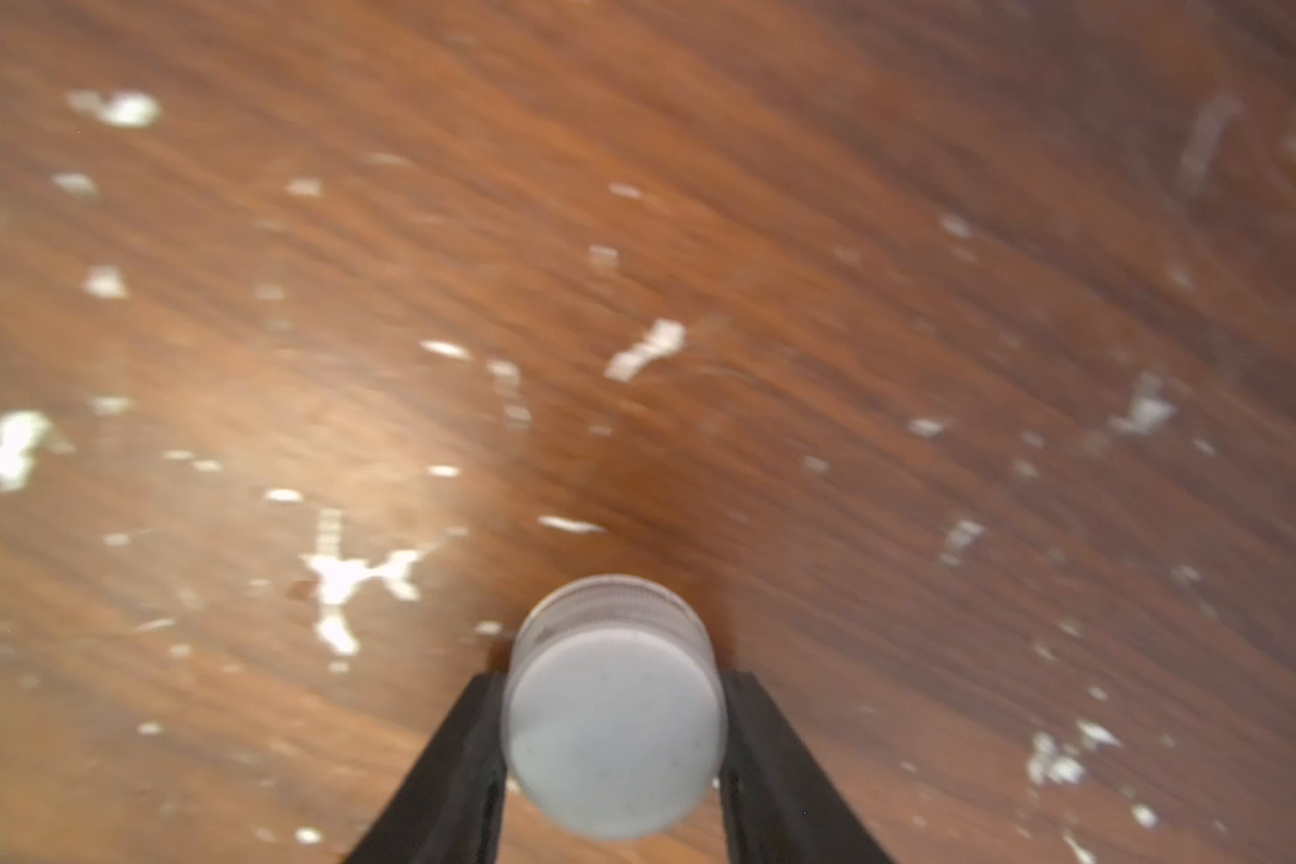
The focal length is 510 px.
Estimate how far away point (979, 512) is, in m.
0.096
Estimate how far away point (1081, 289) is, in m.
0.088
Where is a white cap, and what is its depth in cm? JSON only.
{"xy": [613, 690], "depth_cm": 8.4}
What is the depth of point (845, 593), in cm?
9.8
